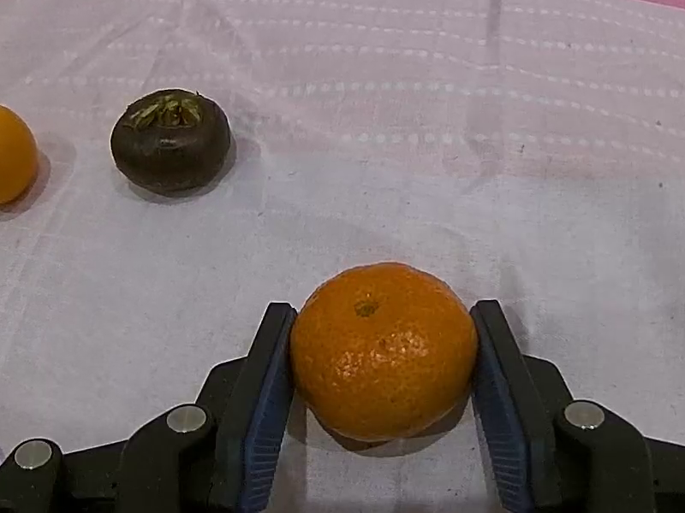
Across the image, toward the dark fruit near (171, 141), which way does the dimpled orange mandarin near (381, 342) need to go? Left or right? -> Left.
Which way, up or down in the image, would the dark fruit near (171, 141) have to slide to end up at the dimpled orange mandarin near (381, 342)? -> Down.
Does the dimpled orange mandarin near (381, 342) have a width smaller than 1 inch? -> Nope.
With respect to the dark fruit near (171, 141), where is the dimpled orange mandarin near (381, 342) in depth from the camera: farther or closer? -> Closer.
